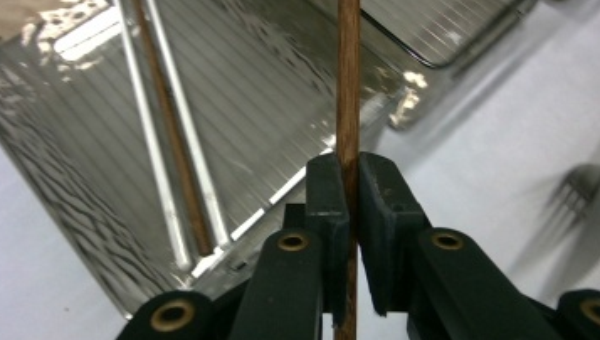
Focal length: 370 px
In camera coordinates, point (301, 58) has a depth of 238 millimetres.
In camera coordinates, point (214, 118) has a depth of 249 millimetres.
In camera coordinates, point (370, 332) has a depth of 202 millimetres.
